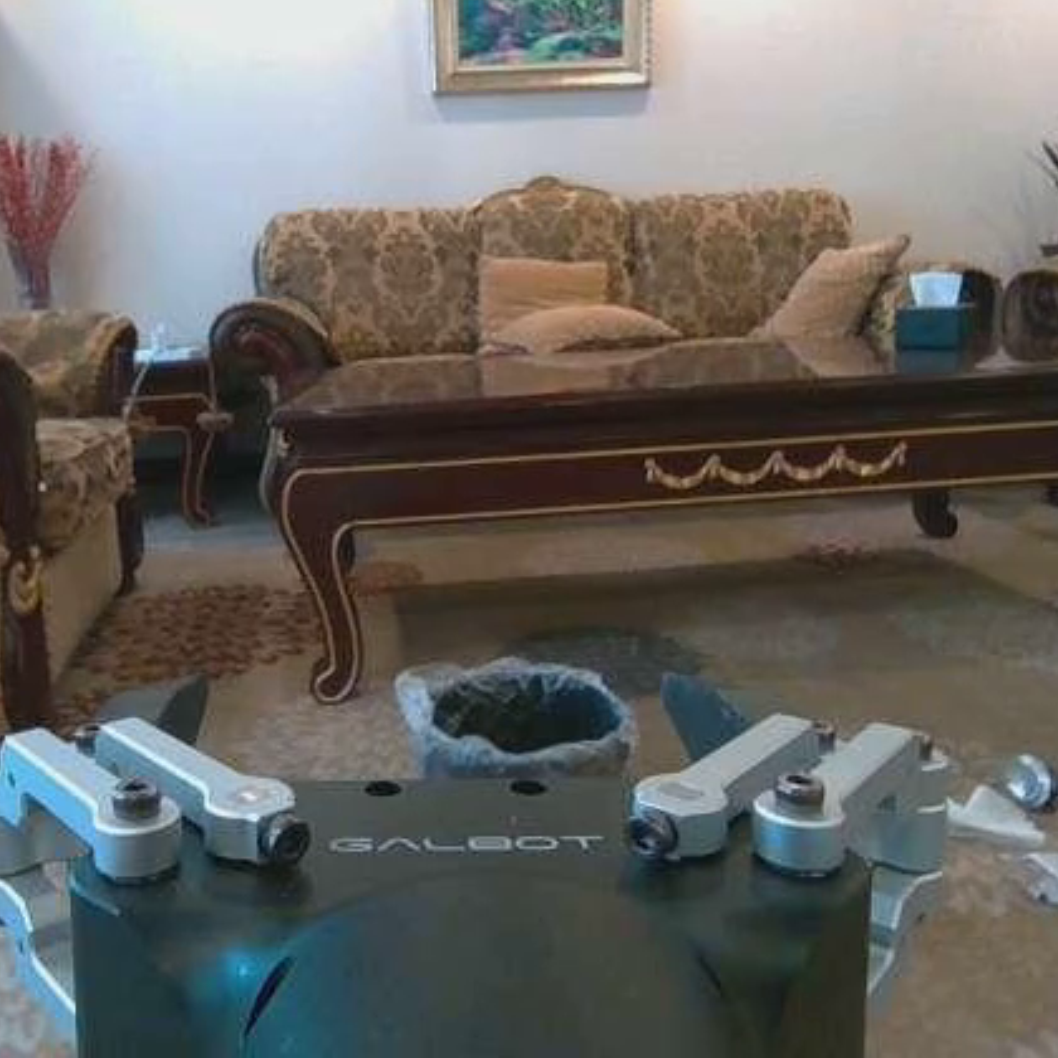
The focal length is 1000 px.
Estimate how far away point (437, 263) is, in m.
3.419
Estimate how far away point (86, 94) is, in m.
3.557
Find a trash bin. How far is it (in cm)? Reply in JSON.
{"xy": [510, 716], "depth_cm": 114.0}
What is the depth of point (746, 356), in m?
2.065
